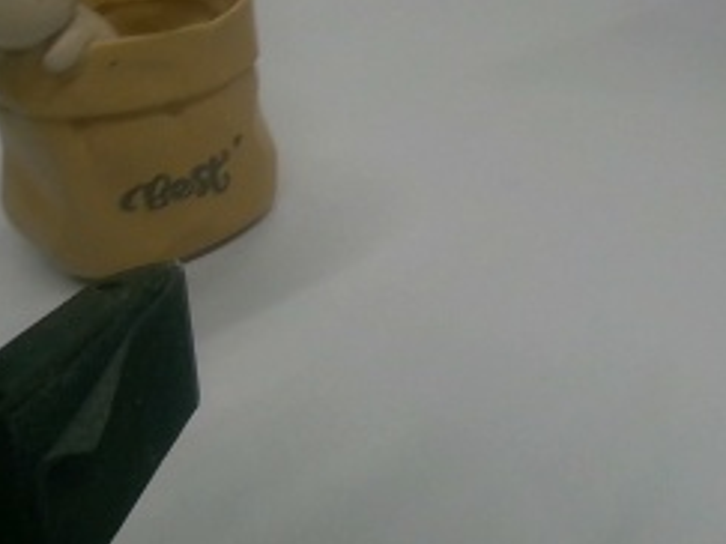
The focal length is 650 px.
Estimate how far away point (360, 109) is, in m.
0.28
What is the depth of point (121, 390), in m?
0.07
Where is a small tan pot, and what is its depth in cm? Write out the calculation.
Location: (138, 174)
Edge pixels: (2, 133), (255, 76)
Size in pixels = sqrt((255 - 2)^2 + (133 - 76)^2) = 259 px
Real size: about 6.9 cm
Depth = focal length * real size / size in pixels = 650 * 6.9 / 259 = 17.3 cm
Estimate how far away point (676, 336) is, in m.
0.20
